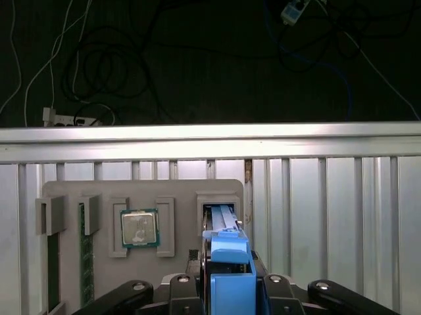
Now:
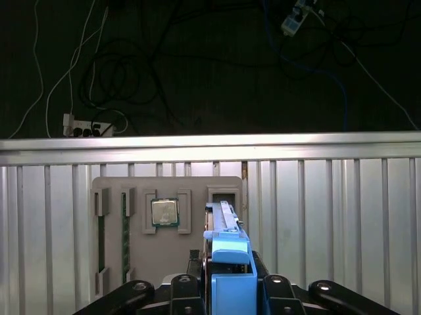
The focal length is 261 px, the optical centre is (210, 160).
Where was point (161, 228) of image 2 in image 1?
[134, 250]
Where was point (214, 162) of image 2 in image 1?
[208, 160]
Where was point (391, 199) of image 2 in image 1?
out of view
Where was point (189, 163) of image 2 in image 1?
[176, 161]
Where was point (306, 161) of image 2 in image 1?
[328, 160]
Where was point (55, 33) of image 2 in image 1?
[34, 18]
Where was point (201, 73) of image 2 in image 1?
[195, 64]
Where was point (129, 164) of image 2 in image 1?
[96, 163]
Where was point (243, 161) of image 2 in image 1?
[245, 160]
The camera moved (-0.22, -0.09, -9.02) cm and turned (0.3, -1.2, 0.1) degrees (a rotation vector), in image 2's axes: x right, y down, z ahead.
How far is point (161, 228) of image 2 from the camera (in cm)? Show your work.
In image 1: (134, 250)
Lens distortion: small
With the camera's turn undone = (134, 250) rotated by (-0.3, 1.2, -0.1) degrees = (140, 251)
Disparity in y = 251 − 228 = 23 px
Pixels from centre = 251 − 160 = 91 px
Depth = (focal length × move down − pixels from centre × move ahead) / disparity = (261 × (-0.09) − 91 × (-9.02)) / 23 = (-23.49 − (-820.82)) / 23 = 797.33 / 23 = 34.7 cm
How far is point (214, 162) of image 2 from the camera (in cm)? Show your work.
In image 1: (208, 160)
Lens distortion: small
With the camera's turn undone = (208, 160) rotated by (-0.3, 1.2, -0.1) degrees = (213, 161)
Disparity in x = 213 − 214 = -1 px, too small to triangulate
Depth by eye ≈ 36.9 cm
